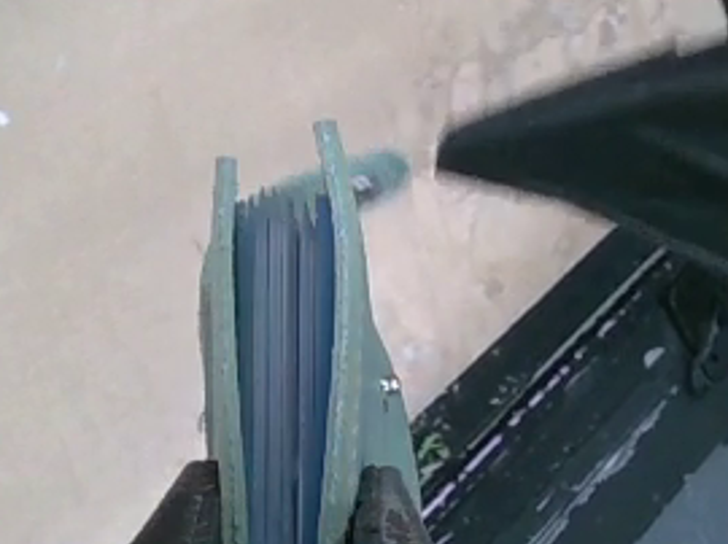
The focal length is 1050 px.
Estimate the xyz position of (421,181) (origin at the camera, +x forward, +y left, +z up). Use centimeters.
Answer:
(56.1, -3.1, 4.8)

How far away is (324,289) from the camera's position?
13.2cm

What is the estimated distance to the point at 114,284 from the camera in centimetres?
46.3

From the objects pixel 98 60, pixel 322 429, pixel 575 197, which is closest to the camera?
pixel 322 429

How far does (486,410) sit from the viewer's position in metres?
0.57

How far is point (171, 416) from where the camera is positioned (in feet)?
1.54

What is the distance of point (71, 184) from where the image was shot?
45.7 centimetres

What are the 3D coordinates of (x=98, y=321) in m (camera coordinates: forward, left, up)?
(0.457, 0.116, -0.022)

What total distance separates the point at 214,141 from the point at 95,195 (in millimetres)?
65

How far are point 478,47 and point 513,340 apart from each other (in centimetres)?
16.5

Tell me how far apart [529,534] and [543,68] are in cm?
26.7

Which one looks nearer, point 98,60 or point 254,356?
point 254,356

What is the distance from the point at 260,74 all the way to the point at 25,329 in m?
0.17

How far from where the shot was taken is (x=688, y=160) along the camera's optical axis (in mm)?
199

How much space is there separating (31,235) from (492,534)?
0.28 metres

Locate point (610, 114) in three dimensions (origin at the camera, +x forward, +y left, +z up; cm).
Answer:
(19.0, -4.4, 2.8)

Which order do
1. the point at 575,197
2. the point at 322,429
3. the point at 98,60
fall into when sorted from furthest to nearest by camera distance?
the point at 98,60
the point at 575,197
the point at 322,429

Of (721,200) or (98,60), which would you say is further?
(98,60)

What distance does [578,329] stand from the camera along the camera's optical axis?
612 mm

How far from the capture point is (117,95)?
473mm

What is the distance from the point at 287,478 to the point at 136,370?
0.35m

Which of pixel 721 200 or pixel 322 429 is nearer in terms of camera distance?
pixel 322 429

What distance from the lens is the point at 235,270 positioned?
135 millimetres
